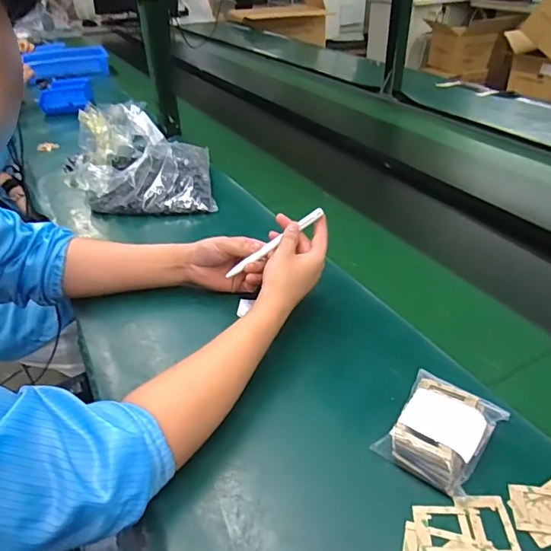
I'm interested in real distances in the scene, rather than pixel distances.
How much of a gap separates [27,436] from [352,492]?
26.7 centimetres

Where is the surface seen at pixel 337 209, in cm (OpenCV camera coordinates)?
(10.5, -11.1, 79.4)

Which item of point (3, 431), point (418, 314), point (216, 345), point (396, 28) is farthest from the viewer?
point (396, 28)

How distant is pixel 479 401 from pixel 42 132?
4.196ft

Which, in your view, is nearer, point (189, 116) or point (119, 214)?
point (119, 214)

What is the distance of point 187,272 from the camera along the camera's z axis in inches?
24.49

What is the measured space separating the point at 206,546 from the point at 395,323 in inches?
12.00

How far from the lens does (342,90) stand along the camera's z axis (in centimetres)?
158.9

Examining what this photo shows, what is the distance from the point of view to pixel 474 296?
611mm

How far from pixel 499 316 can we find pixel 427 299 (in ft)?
0.286

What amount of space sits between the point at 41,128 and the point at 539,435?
1.329 metres

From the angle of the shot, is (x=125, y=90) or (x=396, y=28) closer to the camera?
(x=396, y=28)

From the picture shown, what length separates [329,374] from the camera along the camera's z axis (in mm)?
509

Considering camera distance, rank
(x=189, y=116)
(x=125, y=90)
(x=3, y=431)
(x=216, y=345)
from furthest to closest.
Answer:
(x=125, y=90) > (x=189, y=116) > (x=216, y=345) > (x=3, y=431)

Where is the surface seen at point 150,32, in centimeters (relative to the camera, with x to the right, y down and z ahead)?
(-25.5, -49.5, 95.8)

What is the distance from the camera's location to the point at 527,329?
563 millimetres

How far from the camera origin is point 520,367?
52.8 cm

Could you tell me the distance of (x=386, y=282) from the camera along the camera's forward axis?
64.1 cm

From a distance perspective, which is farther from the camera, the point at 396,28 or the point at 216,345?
the point at 396,28

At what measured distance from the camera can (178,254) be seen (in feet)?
2.006

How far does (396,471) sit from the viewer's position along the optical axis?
16.62 inches

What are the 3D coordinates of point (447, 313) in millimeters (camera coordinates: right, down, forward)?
(215, 48, 590)
